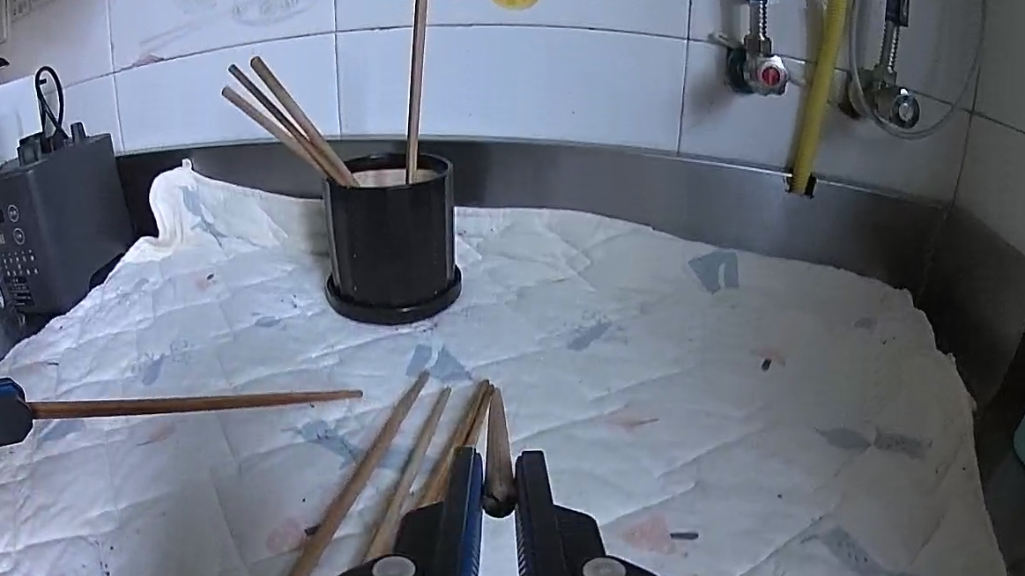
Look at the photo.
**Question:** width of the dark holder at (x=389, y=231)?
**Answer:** Approximately 9.6cm.

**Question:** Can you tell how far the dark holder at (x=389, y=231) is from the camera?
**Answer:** Approximately 38.0cm.

